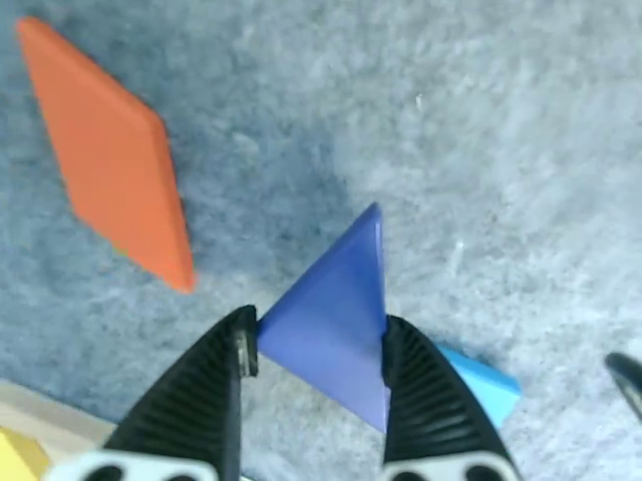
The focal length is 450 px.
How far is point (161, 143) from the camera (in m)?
0.113
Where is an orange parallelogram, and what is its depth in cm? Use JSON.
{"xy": [111, 151], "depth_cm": 11.1}
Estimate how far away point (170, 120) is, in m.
0.117
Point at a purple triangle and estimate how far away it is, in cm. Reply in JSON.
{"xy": [335, 321], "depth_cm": 11.2}
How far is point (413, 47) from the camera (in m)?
0.109
